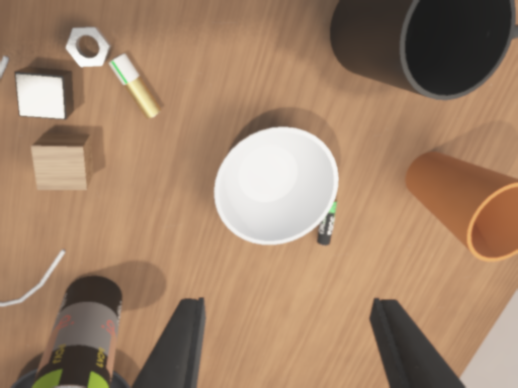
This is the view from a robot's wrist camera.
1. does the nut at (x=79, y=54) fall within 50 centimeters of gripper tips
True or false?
True.
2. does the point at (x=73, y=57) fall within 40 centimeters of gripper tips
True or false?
True.
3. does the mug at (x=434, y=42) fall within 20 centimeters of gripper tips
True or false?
False.
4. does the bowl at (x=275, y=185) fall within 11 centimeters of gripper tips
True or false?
False.
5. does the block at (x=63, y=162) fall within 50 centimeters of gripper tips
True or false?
True.
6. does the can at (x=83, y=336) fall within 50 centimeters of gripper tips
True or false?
True.
